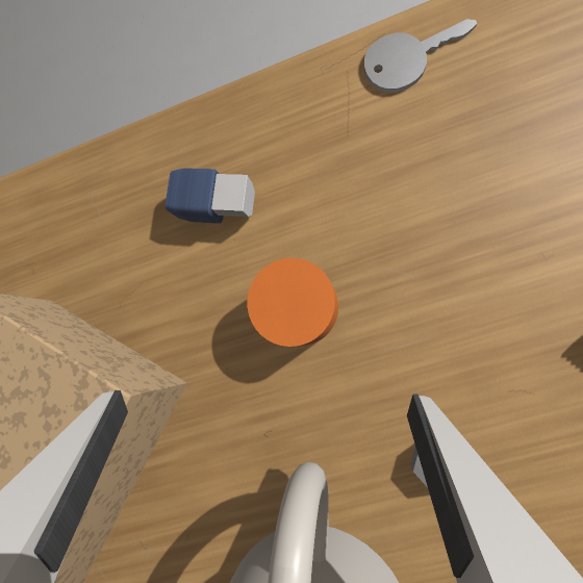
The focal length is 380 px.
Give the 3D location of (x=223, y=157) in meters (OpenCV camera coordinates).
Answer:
(-0.033, -0.064, 0.183)

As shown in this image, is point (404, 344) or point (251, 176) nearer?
point (404, 344)

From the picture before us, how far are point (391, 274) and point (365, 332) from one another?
0.027 metres

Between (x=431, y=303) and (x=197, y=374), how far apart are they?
0.349 feet

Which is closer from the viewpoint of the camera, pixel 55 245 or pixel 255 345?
pixel 255 345

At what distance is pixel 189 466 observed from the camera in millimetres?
166

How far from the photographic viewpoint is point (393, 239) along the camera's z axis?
0.163 meters

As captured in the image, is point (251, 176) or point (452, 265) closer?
point (452, 265)

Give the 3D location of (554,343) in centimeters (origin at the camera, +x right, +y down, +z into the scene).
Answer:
(10.2, 2.0, 14.7)

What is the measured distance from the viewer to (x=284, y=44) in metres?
1.176

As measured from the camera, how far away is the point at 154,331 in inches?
6.98

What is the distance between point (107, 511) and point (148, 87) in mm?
1385

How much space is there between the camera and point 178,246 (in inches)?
7.12

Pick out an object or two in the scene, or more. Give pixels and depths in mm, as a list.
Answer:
- plug [208,195]: 163 mm
- cylinder [293,303]: 143 mm
- key [406,56]: 170 mm

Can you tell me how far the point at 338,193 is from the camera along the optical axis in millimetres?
170

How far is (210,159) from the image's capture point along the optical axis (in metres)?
0.184

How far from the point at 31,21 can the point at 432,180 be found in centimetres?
182.5

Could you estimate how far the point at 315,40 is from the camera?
3.803ft
